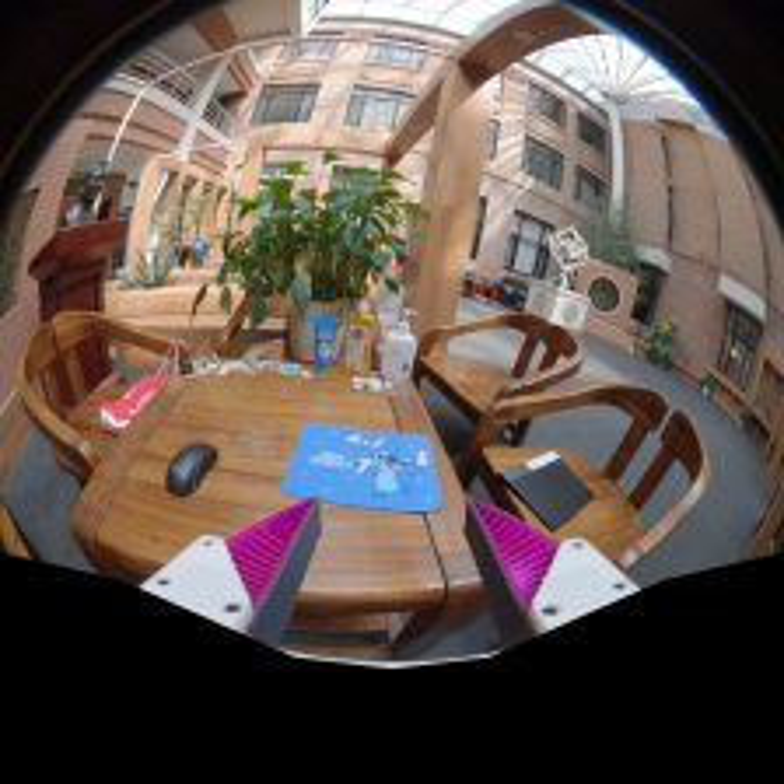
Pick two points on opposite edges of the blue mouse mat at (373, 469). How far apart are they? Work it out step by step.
Actual size ~ 25.7 cm
Opposite edges: (292, 459), (438, 477)
Size in the image = sqrt((438 - 292)**2 + (477 - 459)**2) = 147 px
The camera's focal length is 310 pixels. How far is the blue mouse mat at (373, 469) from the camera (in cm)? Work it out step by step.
Distance from the camera = focal length * actual size / size in the image = 310 * 25.7 / 147 = 54.2 cm
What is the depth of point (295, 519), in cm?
13.0
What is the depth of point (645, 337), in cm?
601.7
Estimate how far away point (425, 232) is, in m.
1.684
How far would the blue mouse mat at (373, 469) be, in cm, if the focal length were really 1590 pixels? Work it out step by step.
Distance from the camera = focal length * actual size / size in the image = 1590 * 25.7 / 147 = 278.0 cm
